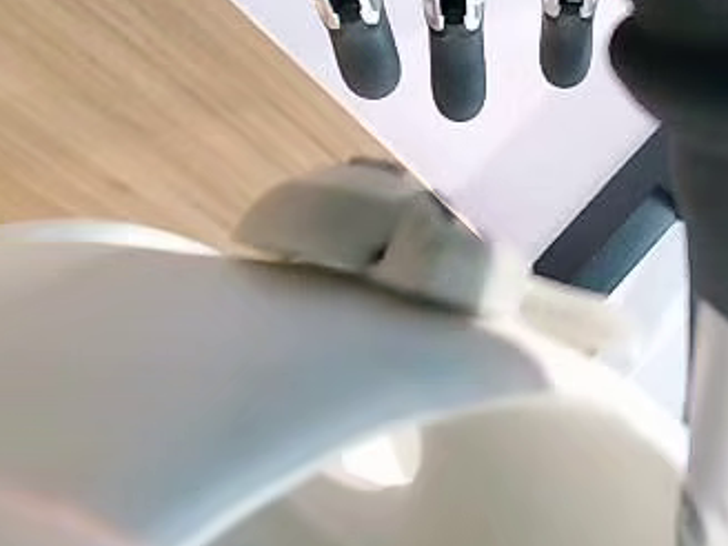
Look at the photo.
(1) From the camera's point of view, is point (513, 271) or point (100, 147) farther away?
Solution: point (100, 147)
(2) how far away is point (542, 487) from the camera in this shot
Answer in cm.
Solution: about 13.0 cm
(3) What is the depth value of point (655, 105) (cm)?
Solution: about 5.4 cm
